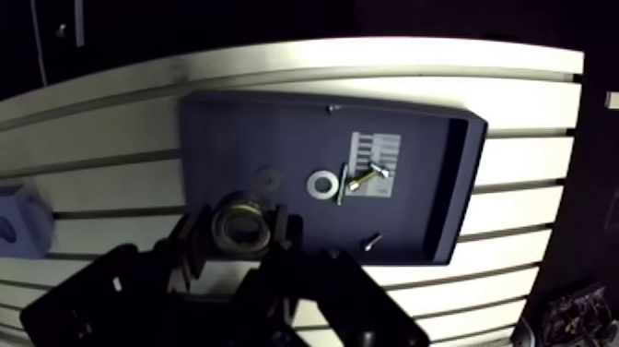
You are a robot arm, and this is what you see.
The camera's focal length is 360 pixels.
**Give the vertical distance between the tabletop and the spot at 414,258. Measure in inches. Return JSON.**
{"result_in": 0.8}

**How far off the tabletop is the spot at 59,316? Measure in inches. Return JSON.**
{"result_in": 7.2}

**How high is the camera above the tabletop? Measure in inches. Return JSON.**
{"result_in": 9.6}

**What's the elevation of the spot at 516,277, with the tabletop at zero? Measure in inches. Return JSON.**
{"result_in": 0.0}

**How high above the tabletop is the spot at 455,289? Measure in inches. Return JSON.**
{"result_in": 0.0}

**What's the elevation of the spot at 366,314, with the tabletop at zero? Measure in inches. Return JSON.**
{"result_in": 6.8}

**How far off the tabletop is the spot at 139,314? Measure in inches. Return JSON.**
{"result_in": 7.2}

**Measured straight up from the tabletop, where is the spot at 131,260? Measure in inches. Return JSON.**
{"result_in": 5.8}

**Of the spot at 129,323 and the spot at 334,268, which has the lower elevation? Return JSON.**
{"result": "spot at 334,268"}

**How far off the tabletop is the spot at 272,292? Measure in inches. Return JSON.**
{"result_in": 6.6}

